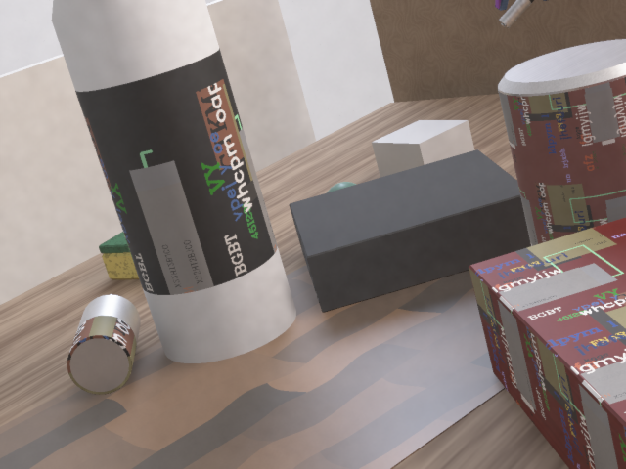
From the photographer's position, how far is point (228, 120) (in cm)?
52.1

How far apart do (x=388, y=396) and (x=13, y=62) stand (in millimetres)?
2966

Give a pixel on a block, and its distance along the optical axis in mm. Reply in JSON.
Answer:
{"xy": [422, 145], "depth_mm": 720}

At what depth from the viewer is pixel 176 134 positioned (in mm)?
503

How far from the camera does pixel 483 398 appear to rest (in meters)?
0.429

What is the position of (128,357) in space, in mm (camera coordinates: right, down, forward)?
(-94, 63, 531)

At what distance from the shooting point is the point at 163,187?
1.671ft

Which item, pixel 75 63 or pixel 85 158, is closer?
pixel 75 63

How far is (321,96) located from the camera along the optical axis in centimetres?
356.3

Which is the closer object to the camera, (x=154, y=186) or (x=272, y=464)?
(x=272, y=464)

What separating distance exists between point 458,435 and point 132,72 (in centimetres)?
22.7

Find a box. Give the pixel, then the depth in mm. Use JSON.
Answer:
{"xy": [409, 228], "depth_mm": 554}

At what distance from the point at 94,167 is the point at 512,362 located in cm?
61.6

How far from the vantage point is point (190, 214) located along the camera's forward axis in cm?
51.4

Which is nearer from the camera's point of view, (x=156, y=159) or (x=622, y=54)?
(x=622, y=54)

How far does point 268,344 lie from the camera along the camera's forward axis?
54.1cm

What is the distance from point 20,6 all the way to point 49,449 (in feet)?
9.508

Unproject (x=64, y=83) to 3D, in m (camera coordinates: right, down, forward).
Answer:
(-0.220, -0.134, 0.918)

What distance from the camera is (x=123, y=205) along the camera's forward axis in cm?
52.5
